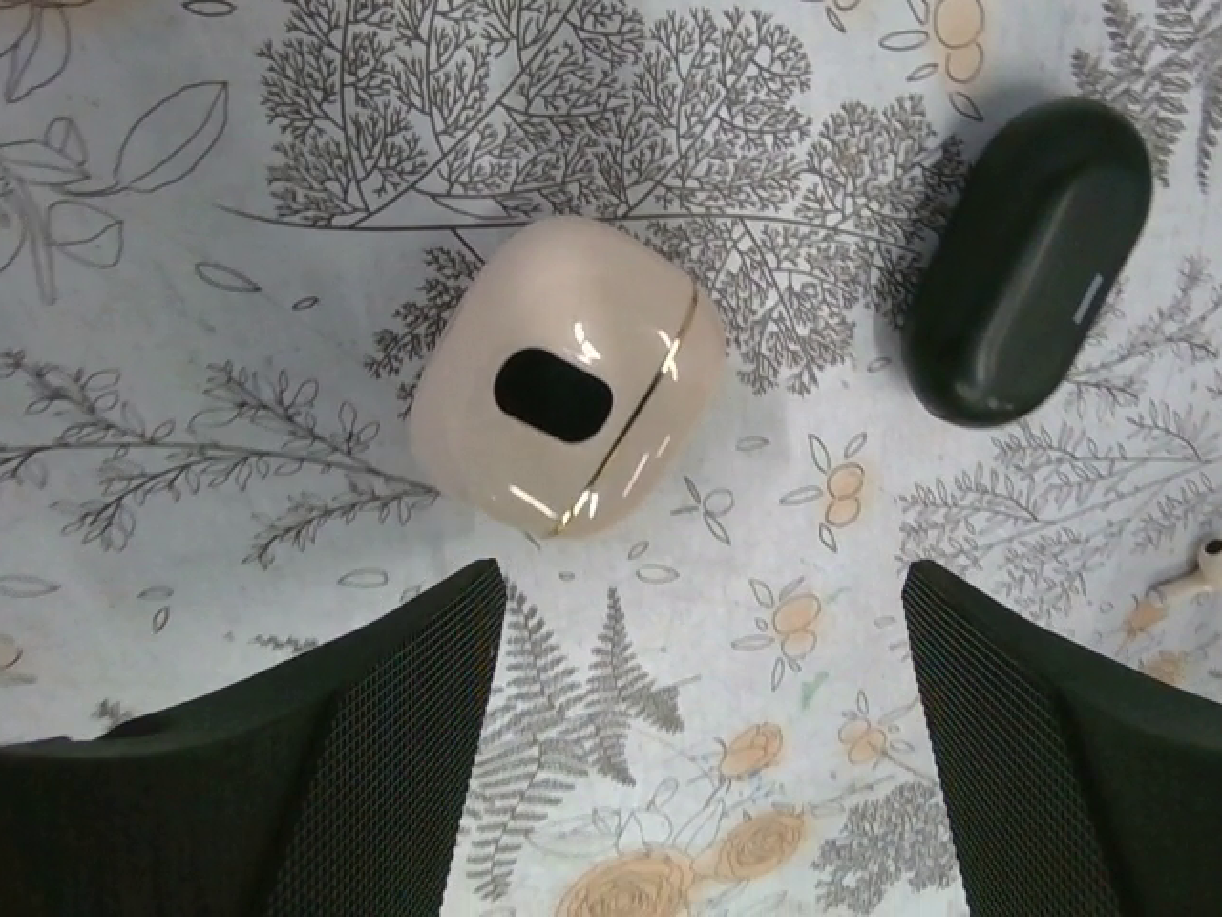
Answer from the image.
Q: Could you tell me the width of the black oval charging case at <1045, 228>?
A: About 35 millimetres.
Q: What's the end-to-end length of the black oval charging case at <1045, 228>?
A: About 65 millimetres.
